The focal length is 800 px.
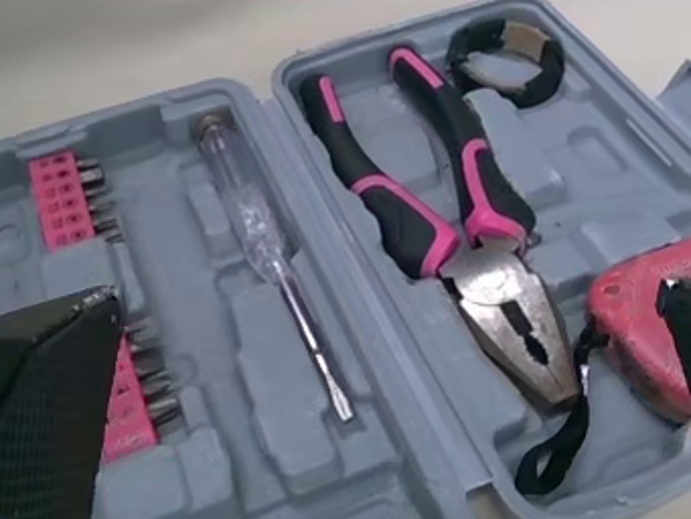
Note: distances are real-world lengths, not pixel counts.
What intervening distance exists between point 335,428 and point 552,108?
0.502ft

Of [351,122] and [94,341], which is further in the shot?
[351,122]

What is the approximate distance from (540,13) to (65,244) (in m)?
0.206

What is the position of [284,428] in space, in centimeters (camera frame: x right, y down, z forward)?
(-1.7, 4.6, 21.8)

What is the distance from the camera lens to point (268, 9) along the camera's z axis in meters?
0.362

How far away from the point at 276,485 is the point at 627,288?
0.117 m

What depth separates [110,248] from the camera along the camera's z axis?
25.4 centimetres

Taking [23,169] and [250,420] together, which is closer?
[250,420]

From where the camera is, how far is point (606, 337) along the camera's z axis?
234 mm

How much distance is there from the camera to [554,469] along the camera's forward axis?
0.695 feet

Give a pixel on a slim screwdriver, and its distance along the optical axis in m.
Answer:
(270, 264), 0.253 m

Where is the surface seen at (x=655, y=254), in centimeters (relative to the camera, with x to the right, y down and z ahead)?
(9.4, -0.2, 24.6)

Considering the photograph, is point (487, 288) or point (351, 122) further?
point (351, 122)

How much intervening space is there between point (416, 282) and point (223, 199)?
0.244 ft

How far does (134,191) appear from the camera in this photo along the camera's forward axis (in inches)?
11.01

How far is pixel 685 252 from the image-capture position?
0.245 meters

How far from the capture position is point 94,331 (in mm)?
92

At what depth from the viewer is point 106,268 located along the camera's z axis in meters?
0.247
